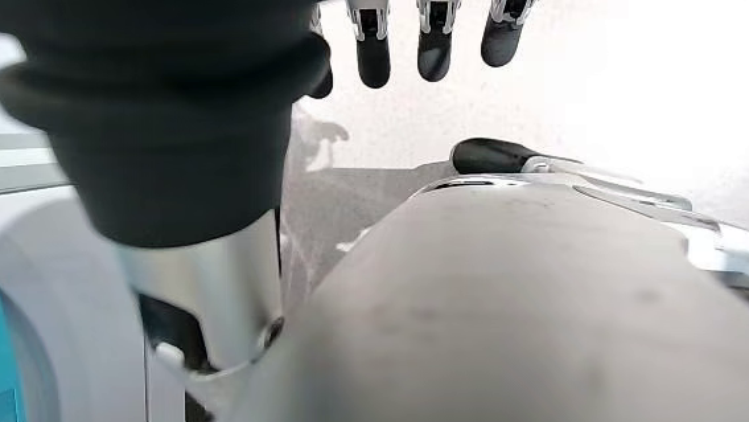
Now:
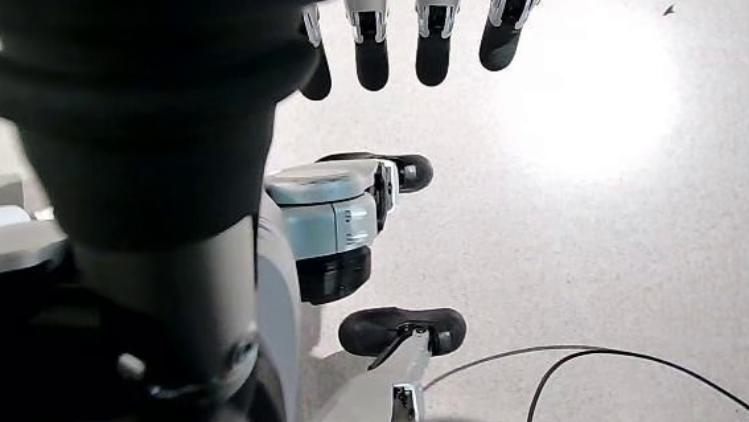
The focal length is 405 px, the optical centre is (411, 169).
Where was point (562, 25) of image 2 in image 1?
out of view
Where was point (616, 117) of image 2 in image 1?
out of view
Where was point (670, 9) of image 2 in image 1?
out of view
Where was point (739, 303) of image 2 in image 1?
out of view
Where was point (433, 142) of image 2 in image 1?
[591, 144]
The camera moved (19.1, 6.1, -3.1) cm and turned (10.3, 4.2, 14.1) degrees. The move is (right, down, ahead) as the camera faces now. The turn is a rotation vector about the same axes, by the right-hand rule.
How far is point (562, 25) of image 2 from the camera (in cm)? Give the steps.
Same point in image 1: out of view, so can't triangulate
Depth ≈ 65.1 cm
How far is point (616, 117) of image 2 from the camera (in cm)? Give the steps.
Same point in image 1: out of view, so can't triangulate
Depth ≈ 63.2 cm
